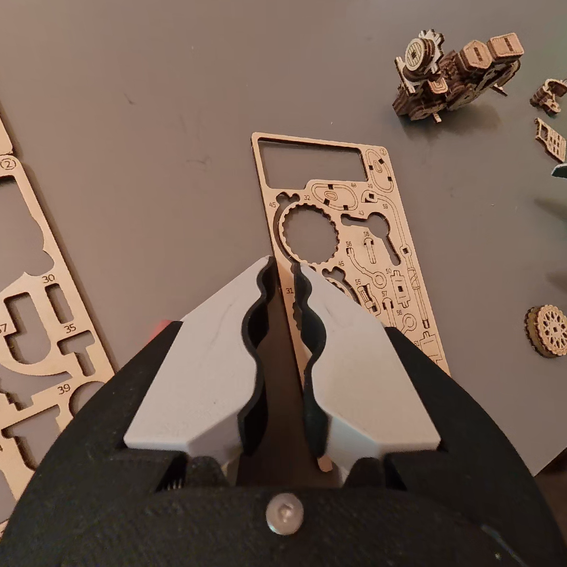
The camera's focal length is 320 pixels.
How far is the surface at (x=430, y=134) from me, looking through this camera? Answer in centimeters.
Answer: Looks like 22.7 cm.
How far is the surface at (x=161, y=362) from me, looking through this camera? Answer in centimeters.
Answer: Looks like 8.3 cm.
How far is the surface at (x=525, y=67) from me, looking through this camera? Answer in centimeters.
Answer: Looks like 30.2 cm.
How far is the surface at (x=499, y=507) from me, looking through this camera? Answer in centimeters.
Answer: Looks like 5.2 cm.
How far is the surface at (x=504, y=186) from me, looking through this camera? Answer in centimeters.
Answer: Looks like 24.3 cm.
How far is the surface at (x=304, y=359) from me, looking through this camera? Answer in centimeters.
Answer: Looks like 14.9 cm.
